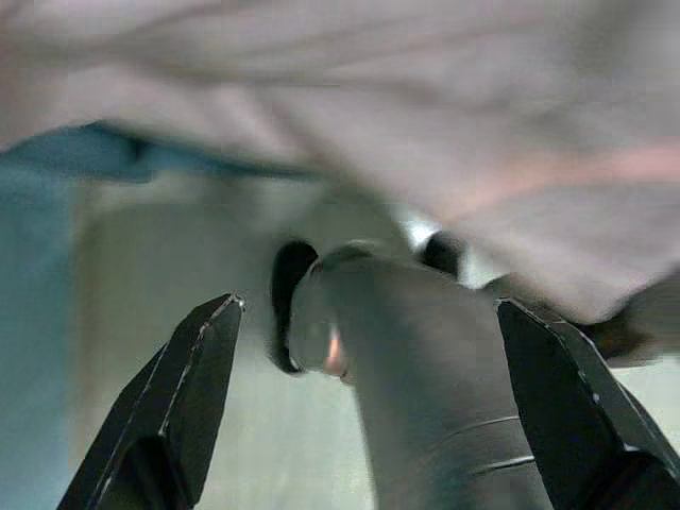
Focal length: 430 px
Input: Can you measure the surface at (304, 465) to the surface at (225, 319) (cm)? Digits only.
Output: 66.3
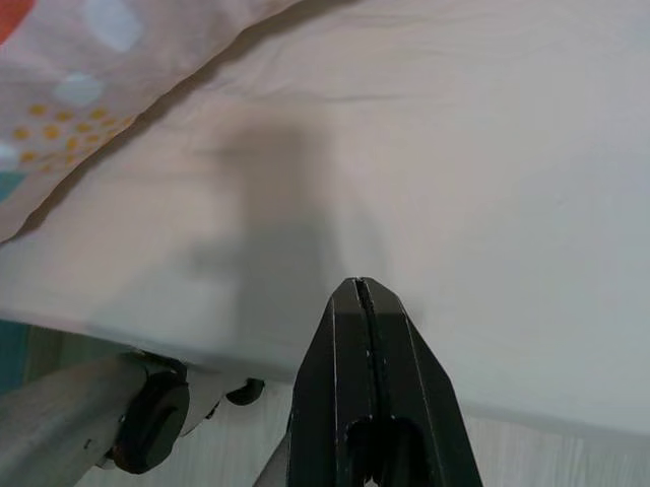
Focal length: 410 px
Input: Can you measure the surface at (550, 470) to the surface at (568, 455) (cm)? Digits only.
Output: 3.5
